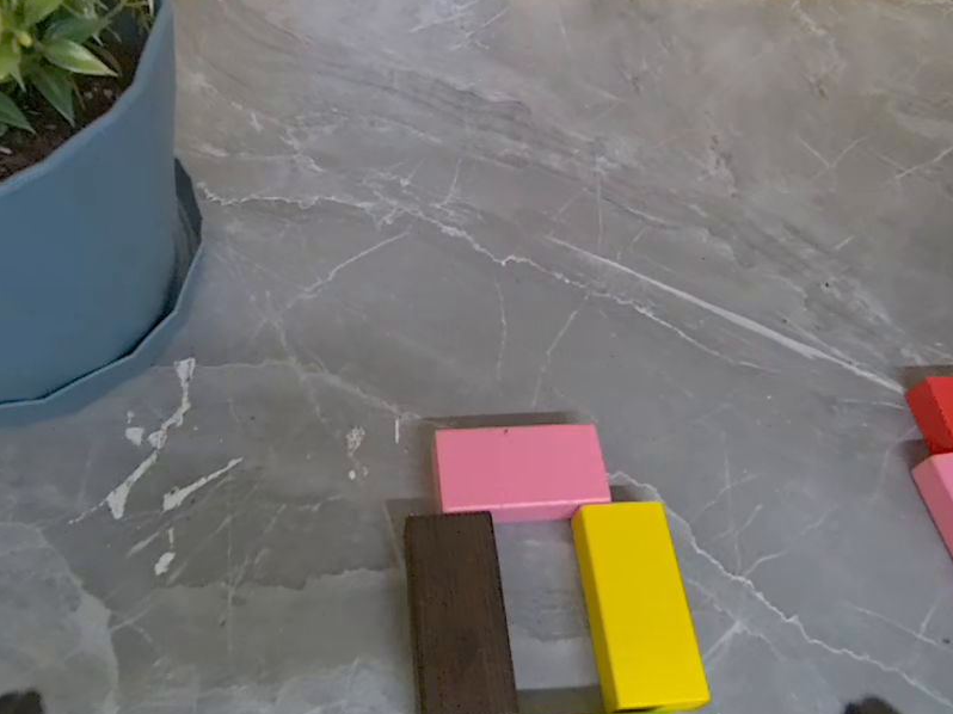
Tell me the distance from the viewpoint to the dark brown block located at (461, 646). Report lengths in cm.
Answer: 24.7
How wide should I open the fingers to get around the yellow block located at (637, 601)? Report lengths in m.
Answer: 0.033
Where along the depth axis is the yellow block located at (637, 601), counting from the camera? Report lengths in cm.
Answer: 26.0
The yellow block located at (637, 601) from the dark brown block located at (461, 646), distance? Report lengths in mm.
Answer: 59
